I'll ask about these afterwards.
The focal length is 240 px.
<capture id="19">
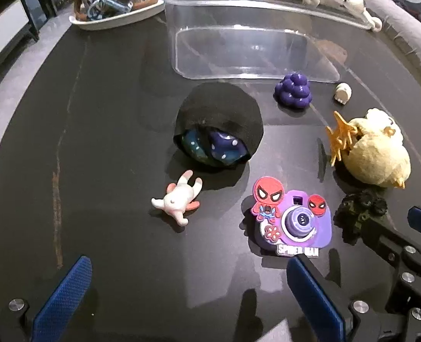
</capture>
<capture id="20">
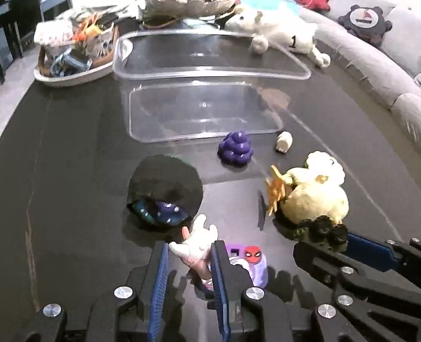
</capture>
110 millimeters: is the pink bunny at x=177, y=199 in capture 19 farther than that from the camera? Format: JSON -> {"result": true}
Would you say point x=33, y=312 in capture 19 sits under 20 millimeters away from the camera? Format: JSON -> {"result": false}
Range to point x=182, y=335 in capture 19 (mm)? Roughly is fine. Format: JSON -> {"result_mm": 138}
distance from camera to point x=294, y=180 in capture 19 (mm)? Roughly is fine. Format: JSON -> {"result_mm": 200}
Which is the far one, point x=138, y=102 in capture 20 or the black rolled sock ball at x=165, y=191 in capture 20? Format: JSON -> {"result": "point x=138, y=102 in capture 20"}
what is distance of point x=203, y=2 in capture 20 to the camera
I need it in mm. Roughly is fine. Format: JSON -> {"result_mm": 519}
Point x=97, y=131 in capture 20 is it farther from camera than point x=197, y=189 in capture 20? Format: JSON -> {"result": true}
